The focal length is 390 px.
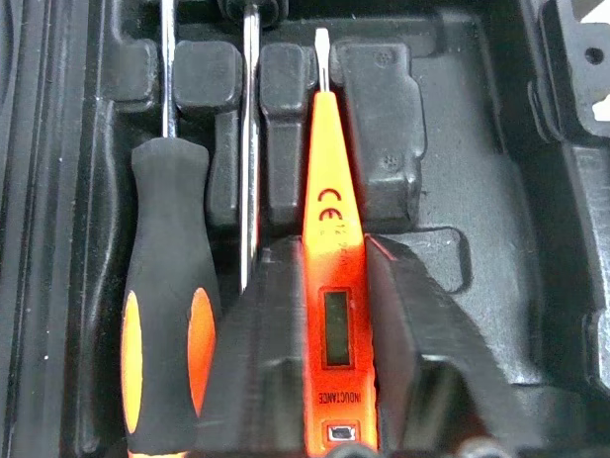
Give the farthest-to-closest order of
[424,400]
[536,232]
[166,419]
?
[536,232] → [166,419] → [424,400]

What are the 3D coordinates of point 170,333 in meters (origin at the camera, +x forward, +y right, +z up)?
(0.085, -0.029, -0.023)

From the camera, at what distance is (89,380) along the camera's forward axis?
0.084 meters

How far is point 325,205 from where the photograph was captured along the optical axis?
0.311 feet

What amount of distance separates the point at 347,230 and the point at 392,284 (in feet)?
0.073

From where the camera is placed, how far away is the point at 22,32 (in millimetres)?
96

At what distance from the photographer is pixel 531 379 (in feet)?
0.338

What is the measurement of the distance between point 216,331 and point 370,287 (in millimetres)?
36

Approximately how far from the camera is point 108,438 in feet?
0.280

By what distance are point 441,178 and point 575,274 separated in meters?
0.041

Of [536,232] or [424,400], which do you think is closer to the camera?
[424,400]

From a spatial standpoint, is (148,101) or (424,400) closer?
(424,400)

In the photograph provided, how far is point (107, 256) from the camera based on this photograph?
0.293ft

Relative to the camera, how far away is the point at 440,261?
109mm

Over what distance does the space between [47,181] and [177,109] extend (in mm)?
35

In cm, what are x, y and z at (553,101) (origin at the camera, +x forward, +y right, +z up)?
(10.1, 6.4, 3.3)

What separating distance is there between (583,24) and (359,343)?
0.314 feet

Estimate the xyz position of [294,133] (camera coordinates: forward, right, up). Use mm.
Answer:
(98, -3, 24)

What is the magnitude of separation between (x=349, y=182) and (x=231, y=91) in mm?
37

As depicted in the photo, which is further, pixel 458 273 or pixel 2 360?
pixel 458 273

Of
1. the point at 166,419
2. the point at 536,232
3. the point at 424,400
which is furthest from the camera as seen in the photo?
the point at 536,232

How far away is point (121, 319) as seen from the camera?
0.091 m

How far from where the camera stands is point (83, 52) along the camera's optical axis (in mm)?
95
